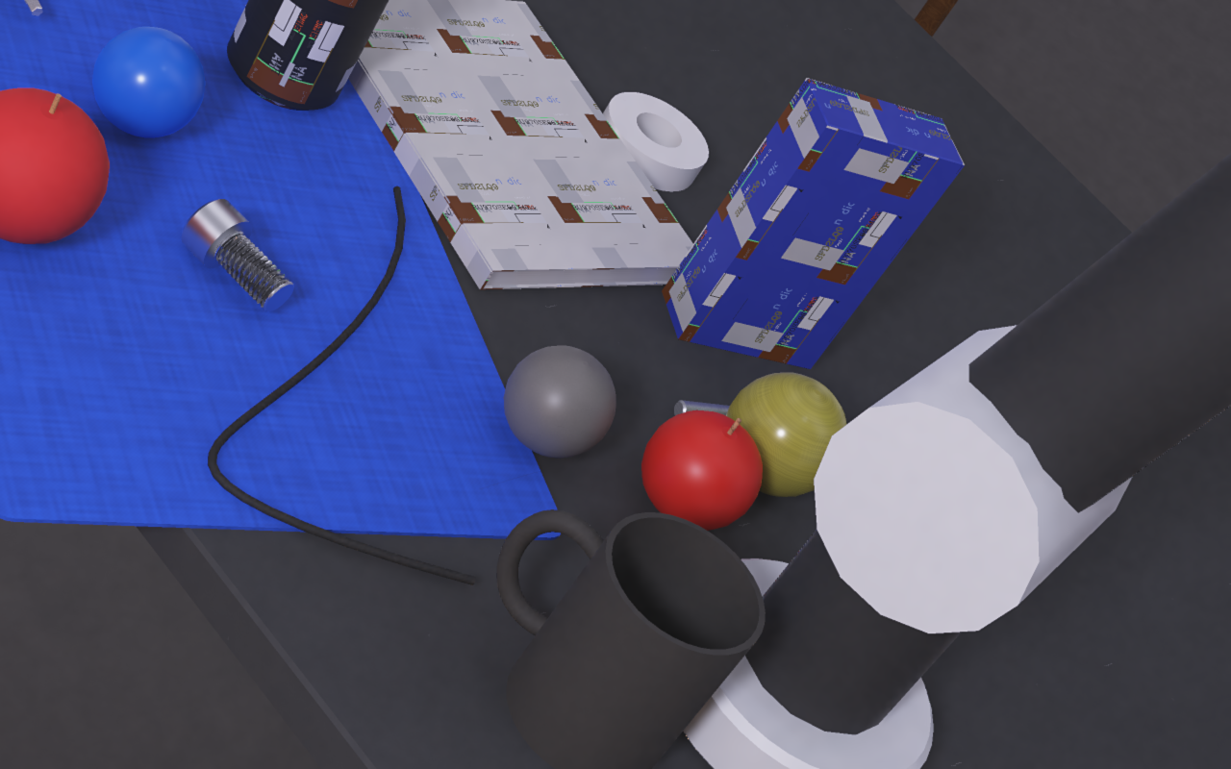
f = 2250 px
When you look at this photo, can you tell me which of the two, the book at [513, 149] or the bolt at [235, 252], is positioned farther away from the camera that took it?
The book.
When you look at this photo, can you tell me which of the two, the surface at [124, 588] or the ball at [789, 428], is positioned farther away from the camera that took it?
The surface at [124, 588].
When you look at this photo, can you tell me which of the two, the surface at [1040, 644] or the surface at [718, 698], is positioned farther away from the camera that took it?
The surface at [1040, 644].
When you look at this photo, can you tell me which of the two, the surface at [989, 106] or the box at [811, 225], is positioned farther away from the camera that took it?
The surface at [989, 106].
Give the depth of the surface at [515, 495] relative to the camera.
1.11 meters.
depth from camera for the surface at [560, 443]
1.11 meters.
What is the depth value of the surface at [459, 176]?
1.26 meters.
